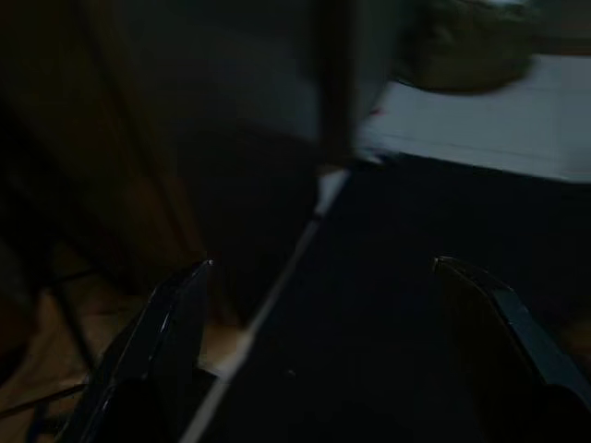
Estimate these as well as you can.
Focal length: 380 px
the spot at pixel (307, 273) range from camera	37.9in
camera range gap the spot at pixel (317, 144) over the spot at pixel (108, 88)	21.8in
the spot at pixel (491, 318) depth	3.1in
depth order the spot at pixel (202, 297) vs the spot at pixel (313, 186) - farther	the spot at pixel (313, 186)
